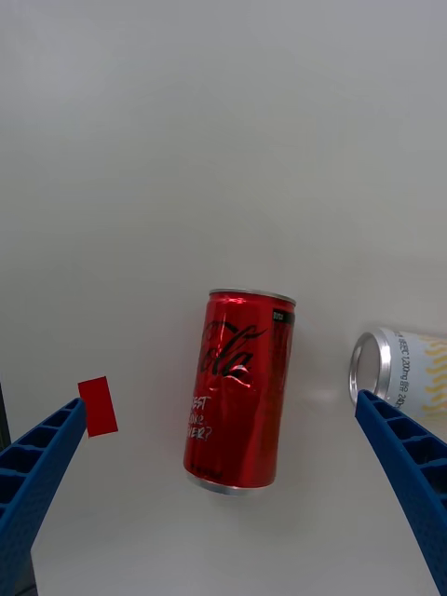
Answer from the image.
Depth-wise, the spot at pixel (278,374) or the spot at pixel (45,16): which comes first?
The spot at pixel (278,374).
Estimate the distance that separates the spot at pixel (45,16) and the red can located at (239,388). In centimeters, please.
Approximately 31 cm.
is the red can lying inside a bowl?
no, it's on a plain pale surface
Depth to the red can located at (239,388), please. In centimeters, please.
Approximately 19 cm.
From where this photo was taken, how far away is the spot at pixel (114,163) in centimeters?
Approximately 26 cm.
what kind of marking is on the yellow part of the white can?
wavy yellow lines
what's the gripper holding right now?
nothing, it's open
